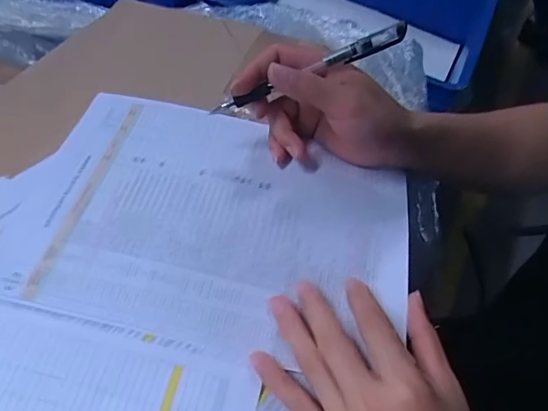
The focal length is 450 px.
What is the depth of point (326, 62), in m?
0.336
